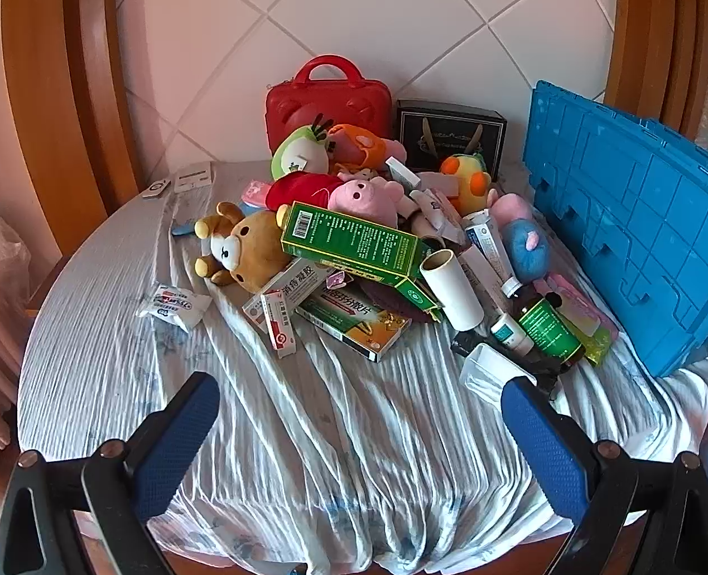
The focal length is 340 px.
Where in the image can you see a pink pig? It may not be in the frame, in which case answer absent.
<364, 197>
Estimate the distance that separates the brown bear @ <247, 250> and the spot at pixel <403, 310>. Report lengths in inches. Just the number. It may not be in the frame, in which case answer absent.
8.8
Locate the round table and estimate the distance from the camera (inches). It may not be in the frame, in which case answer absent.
<303, 431>, 13.5 inches
